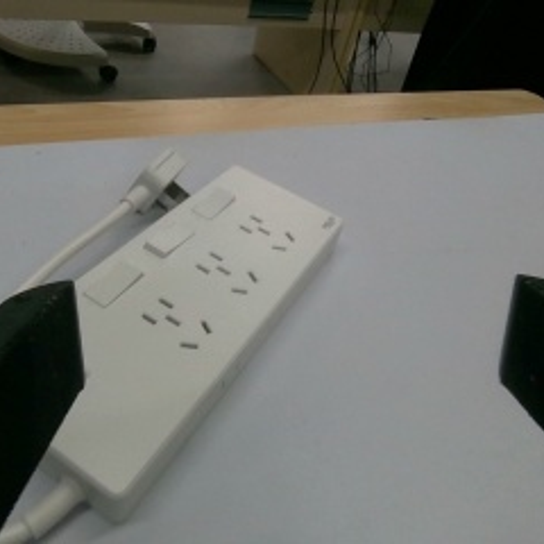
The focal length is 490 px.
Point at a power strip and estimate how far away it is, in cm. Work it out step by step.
Pixel: (184, 298)
Edge pixels: (94, 270), (232, 376)
Apparent span = sqrt((232 - 94)^2 + (376 - 270)^2) = 174 px
Physical span ≈ 8.7 cm
Distance = focal length * physical span / apparent span = 490 * 8.7 / 174 = 24.5 cm
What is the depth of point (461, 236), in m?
0.370
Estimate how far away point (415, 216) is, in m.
0.378
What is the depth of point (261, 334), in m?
0.252
